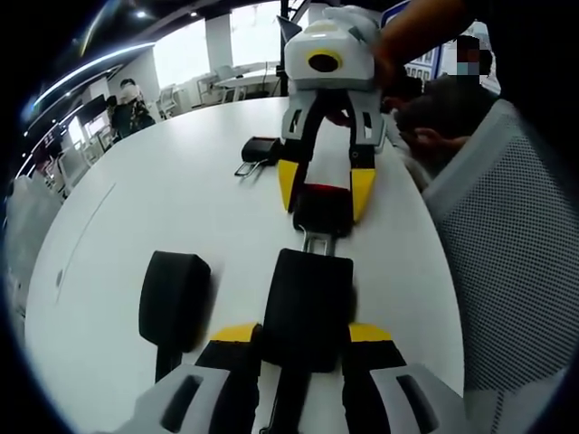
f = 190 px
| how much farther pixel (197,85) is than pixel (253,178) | 285.7 centimeters. |
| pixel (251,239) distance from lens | 17.0 centimeters. |
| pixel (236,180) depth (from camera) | 22.4 centimeters. |
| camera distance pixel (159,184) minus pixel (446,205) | 5.0 centimeters. |
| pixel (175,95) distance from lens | 292.5 centimeters. |
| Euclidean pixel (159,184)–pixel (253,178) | 16.0 centimeters. |
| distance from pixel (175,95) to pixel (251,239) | 506.7 centimeters. |
